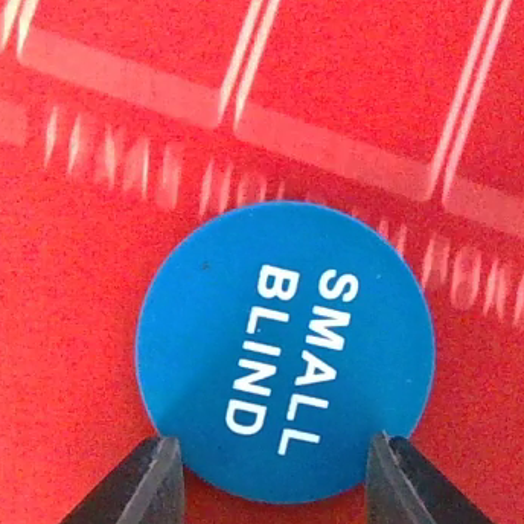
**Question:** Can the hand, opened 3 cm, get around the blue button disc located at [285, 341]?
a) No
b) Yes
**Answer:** a)

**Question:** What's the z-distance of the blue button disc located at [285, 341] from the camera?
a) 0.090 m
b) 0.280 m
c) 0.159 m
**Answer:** a)

